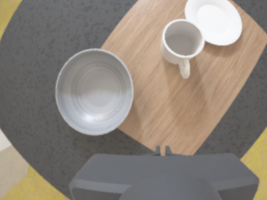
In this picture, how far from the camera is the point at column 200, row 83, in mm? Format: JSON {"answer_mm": 313}
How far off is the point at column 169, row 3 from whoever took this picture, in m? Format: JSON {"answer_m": 0.302}
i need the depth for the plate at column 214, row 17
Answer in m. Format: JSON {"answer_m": 0.285}
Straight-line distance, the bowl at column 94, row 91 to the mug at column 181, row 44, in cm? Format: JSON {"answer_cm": 23.5}
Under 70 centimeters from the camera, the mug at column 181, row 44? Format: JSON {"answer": true}
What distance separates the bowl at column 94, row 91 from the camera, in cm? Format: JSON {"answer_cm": 34.6}
